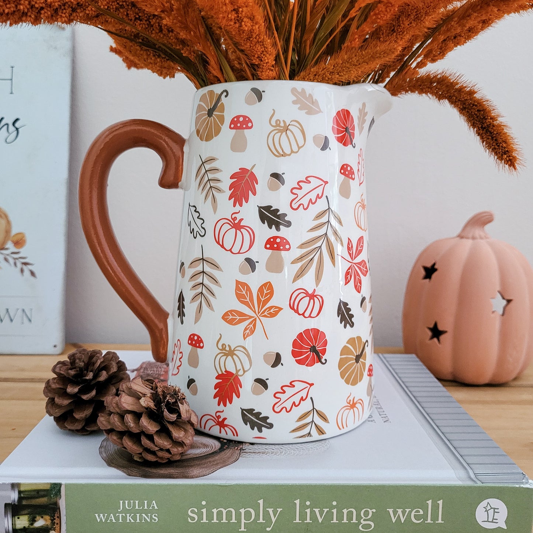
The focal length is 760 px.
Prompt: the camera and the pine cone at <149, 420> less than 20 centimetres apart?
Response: no

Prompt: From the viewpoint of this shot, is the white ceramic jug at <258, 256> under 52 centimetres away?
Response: yes

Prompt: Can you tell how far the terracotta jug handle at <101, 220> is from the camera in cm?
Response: 42.8

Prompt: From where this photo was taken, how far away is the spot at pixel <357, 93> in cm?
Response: 39.8

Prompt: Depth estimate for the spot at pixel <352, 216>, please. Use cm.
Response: 40.3

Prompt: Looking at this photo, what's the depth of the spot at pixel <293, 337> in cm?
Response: 38.7

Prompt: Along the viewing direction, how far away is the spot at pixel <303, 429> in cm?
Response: 39.4

